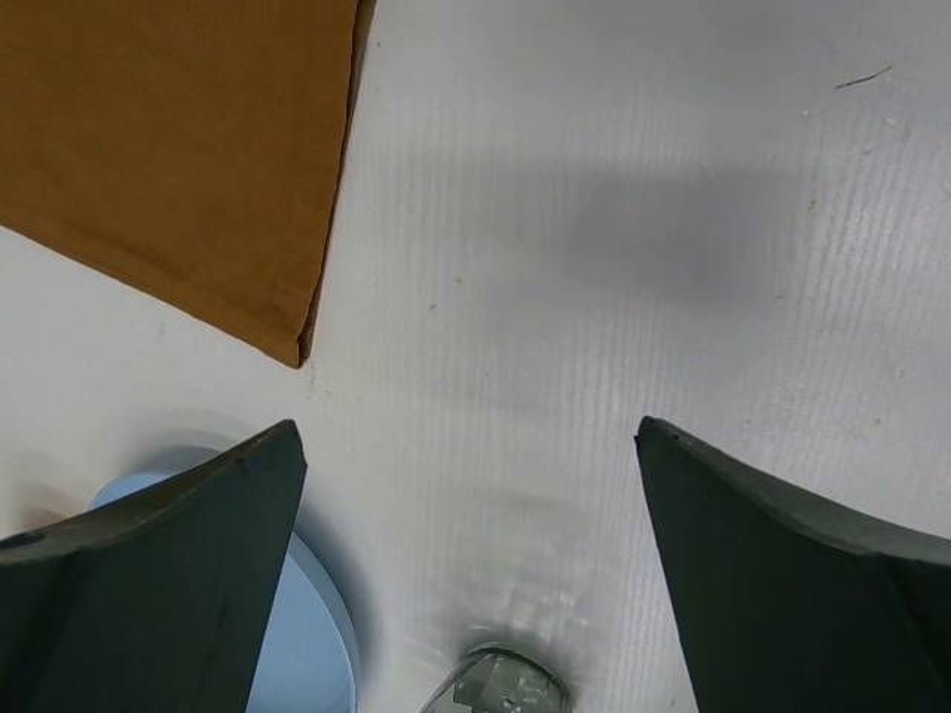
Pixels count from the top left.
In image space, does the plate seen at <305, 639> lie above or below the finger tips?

below

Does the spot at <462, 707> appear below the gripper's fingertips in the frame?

yes

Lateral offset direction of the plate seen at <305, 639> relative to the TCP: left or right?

left

